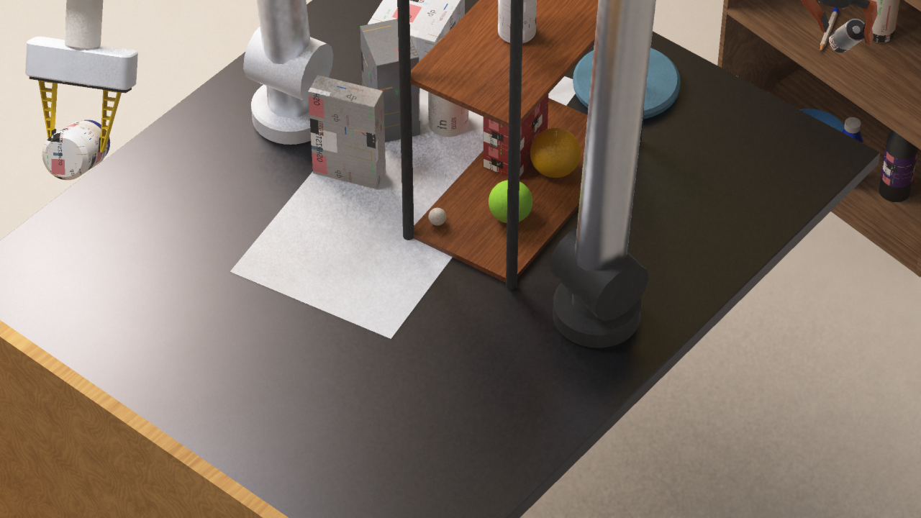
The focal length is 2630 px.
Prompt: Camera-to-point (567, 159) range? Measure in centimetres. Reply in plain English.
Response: By my estimate, point (567, 159) is 389 cm from the camera.

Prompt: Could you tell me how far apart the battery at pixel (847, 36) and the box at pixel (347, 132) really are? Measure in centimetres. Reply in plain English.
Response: The actual distance between the battery at pixel (847, 36) and the box at pixel (347, 132) is close to 74 cm.

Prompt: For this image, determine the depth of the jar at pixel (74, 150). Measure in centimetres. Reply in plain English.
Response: In this image, the depth of the jar at pixel (74, 150) is roughly 342 cm.

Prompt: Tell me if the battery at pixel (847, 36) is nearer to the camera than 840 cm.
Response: yes

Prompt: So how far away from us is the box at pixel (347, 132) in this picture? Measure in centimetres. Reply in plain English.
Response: The estimated depth of the box at pixel (347, 132) from the camera is 386 cm.

